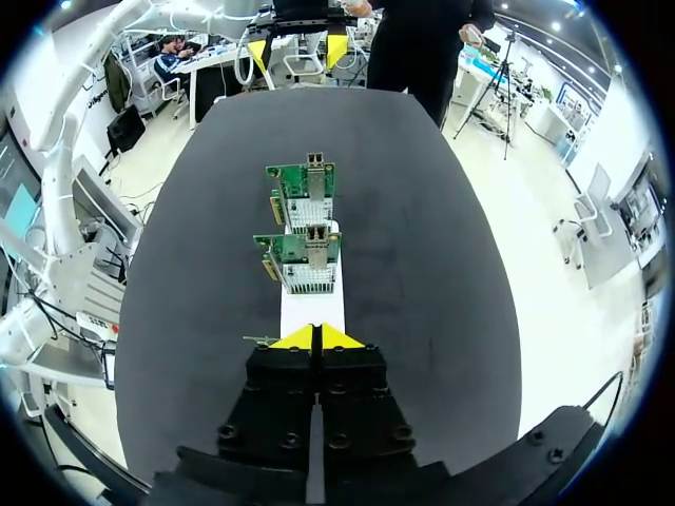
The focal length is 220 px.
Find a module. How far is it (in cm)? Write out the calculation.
Location: (301, 200)
Edge pixels: (270, 198), (333, 189)
Size in the image = √((333 − 270)² + (198 − 189)²) = 64 px
Real size ≈ 6.7 cm
Depth = focal length × real size / size in the image = 220 × 6.7 / 64 = 23.0 cm
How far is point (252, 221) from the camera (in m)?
0.342
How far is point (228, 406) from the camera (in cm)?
21.1
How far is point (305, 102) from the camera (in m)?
0.531
